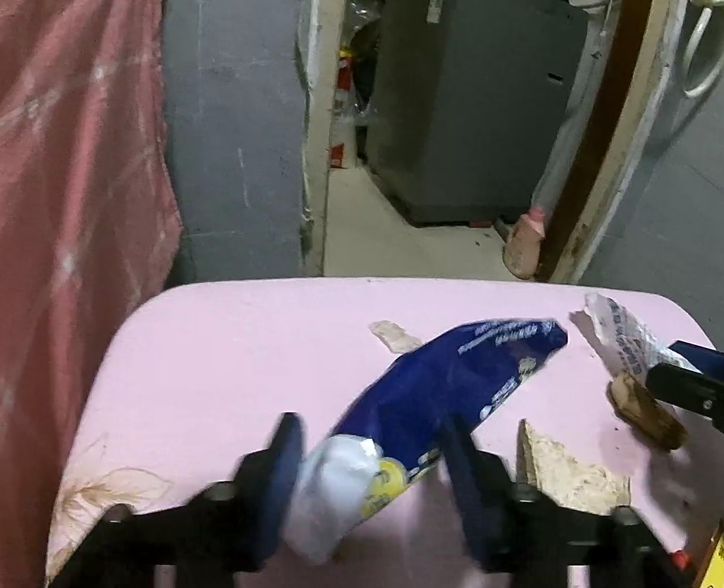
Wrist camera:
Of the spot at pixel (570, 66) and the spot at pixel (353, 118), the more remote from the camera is the spot at pixel (353, 118).
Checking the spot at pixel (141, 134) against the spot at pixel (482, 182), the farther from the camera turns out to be the spot at pixel (482, 182).
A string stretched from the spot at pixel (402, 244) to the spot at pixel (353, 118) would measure 663 mm.
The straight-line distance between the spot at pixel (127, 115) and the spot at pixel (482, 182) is 1055 mm.
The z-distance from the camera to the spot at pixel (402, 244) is 1109 mm.
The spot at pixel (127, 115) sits 260 mm from the camera.
